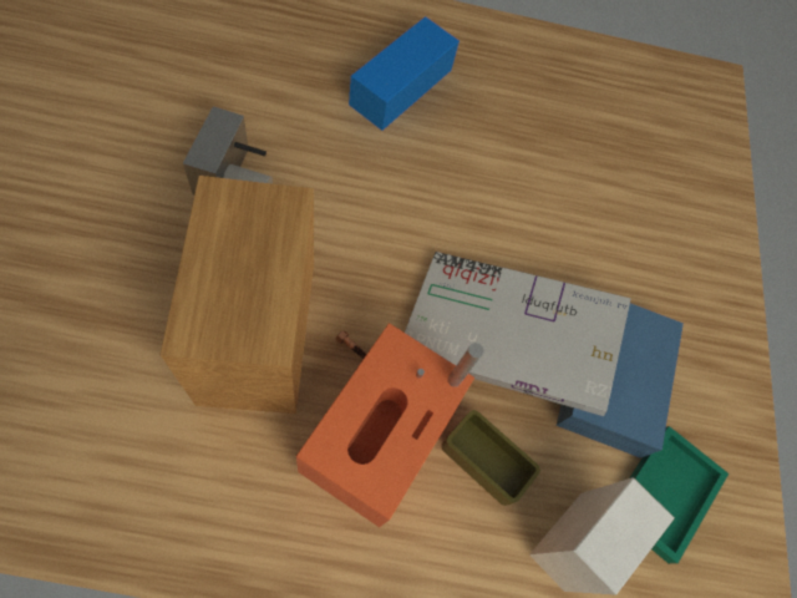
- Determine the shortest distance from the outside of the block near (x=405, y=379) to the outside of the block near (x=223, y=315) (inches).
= 1.1
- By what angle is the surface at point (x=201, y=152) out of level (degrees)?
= 0
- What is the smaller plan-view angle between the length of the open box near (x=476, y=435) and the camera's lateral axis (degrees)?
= 42
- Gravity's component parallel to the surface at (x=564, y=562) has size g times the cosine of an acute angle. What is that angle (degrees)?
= 0
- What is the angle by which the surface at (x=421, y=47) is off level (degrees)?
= 0
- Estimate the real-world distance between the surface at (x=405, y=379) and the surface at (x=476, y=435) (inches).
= 3.7
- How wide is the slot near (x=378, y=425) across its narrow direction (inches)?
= 0.8
